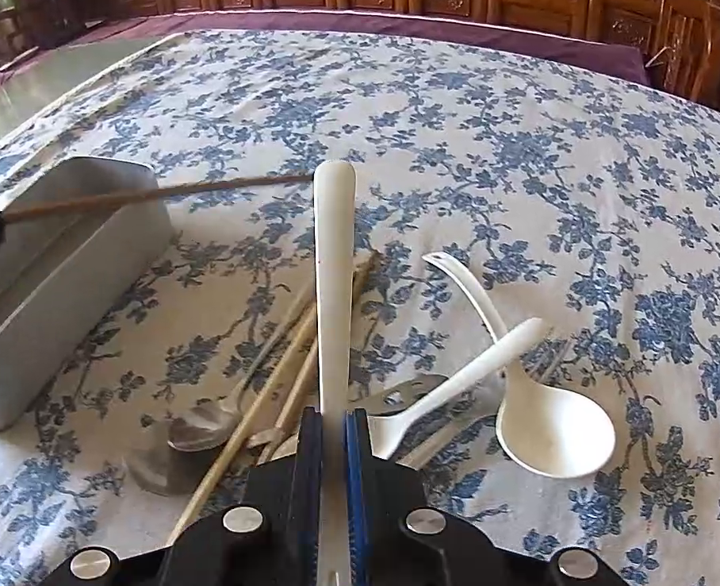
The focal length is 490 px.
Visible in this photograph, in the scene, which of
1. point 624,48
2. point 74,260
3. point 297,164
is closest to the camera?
point 74,260

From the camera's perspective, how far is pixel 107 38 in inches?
52.12

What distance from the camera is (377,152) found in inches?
16.19

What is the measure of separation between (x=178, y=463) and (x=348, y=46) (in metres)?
0.607

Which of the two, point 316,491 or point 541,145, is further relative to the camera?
point 541,145

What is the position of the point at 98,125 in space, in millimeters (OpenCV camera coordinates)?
(-316, -207, 512)

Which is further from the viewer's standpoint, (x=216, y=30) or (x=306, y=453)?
(x=216, y=30)

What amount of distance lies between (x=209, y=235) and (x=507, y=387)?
0.761 ft

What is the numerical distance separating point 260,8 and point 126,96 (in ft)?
3.388

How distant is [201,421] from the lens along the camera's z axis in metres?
0.235

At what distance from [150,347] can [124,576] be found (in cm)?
22.7

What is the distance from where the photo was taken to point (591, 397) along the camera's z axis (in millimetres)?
238

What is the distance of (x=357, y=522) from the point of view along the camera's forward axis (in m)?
0.082

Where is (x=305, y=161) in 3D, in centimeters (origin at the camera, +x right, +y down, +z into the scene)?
(-4.6, -11.3, 40.9)

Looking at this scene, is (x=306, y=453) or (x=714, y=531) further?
(x=714, y=531)

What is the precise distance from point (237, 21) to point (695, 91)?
1.200 metres

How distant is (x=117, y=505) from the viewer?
0.664 ft

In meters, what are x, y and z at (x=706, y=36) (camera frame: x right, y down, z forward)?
(0.534, -0.392, 0.529)

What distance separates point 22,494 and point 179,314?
0.148 meters

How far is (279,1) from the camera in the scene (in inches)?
51.97

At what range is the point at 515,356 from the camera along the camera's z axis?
0.773 feet

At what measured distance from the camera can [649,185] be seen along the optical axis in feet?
1.243

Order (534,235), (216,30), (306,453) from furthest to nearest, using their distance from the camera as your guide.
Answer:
1. (216,30)
2. (534,235)
3. (306,453)
